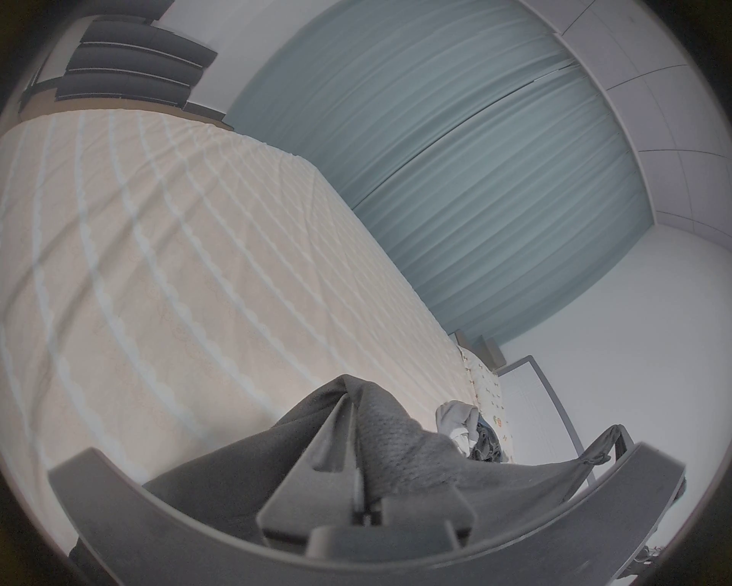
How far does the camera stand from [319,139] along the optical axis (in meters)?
1.253

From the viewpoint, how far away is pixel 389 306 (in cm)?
71.4

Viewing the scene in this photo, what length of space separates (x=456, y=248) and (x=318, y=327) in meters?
1.312

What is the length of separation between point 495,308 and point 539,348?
49.3cm

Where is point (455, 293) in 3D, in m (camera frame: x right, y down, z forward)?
(0.722, 0.011, 1.490)

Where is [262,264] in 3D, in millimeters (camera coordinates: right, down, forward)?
(-186, -51, 333)

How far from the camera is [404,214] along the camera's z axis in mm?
1352

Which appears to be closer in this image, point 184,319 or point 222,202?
point 184,319

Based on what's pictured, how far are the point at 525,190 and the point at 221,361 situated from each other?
1776 millimetres

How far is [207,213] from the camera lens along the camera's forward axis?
0.918 ft

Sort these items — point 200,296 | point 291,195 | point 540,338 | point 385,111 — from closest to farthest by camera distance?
1. point 200,296
2. point 291,195
3. point 385,111
4. point 540,338

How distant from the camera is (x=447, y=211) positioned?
1275mm

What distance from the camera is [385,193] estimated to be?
132.4cm

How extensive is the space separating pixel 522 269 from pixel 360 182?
1.404 meters

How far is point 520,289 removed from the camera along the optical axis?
4.434ft

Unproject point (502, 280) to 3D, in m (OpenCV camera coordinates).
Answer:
(1.083, -0.097, 1.359)

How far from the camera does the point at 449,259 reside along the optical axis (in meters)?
1.403

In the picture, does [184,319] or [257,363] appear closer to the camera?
[184,319]

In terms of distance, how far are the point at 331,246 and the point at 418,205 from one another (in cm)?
97.2

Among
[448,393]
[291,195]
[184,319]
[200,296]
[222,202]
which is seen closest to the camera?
[184,319]

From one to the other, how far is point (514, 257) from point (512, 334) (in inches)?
28.41

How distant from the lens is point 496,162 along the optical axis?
105.4cm
